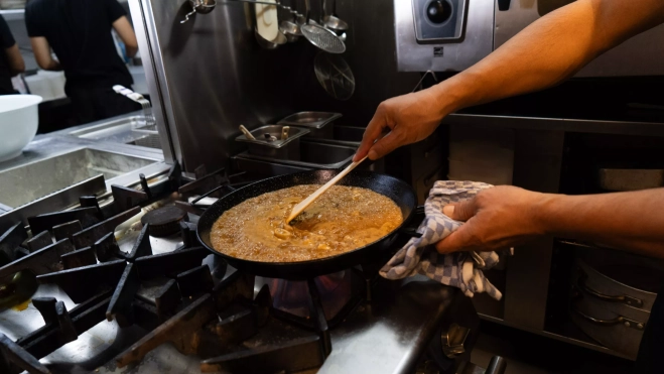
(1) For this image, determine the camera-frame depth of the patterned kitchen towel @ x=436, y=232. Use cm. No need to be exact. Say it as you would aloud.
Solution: sixty-nine centimetres
